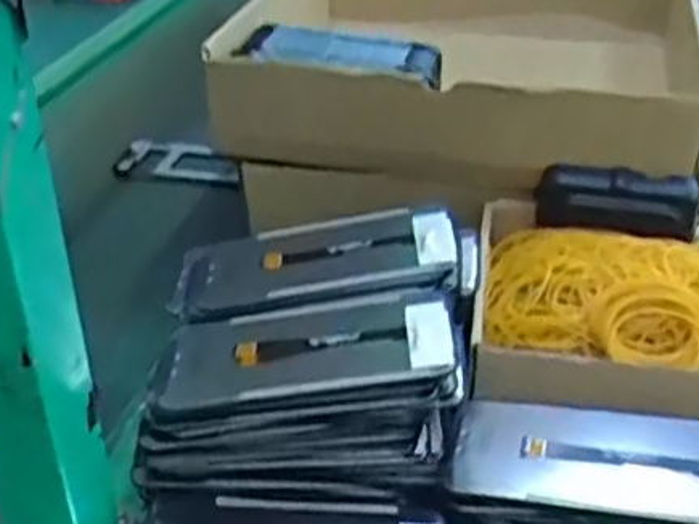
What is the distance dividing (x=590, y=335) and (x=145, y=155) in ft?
1.943

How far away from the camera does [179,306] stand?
56.9 cm

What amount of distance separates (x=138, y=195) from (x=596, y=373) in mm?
548

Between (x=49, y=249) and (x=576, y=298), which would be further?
(x=576, y=298)

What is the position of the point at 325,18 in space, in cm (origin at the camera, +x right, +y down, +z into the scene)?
(-2.6, -26.7, 102.7)

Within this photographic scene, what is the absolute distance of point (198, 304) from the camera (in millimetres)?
561

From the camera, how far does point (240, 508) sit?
50.6 centimetres

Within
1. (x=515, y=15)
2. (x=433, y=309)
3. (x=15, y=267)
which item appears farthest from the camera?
(x=515, y=15)

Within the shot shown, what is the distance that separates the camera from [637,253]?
0.592 meters

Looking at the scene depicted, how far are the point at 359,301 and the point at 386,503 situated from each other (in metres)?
0.113

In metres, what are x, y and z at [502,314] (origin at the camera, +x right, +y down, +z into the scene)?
(0.095, 0.033, 0.589)

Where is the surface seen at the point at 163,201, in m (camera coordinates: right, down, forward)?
(-0.187, -0.060, 0.933)

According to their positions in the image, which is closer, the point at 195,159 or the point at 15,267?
the point at 15,267

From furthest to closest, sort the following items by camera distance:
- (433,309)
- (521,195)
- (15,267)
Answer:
(521,195), (433,309), (15,267)

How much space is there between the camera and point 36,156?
0.380 metres

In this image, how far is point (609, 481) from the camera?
499mm

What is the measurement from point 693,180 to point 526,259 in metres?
0.147

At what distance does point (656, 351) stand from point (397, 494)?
179mm

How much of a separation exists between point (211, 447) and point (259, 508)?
0.138ft

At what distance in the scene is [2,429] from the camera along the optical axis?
426 millimetres

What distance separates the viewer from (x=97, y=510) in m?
0.477

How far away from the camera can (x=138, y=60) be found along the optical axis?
4.947 feet

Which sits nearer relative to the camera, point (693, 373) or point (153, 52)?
point (693, 373)
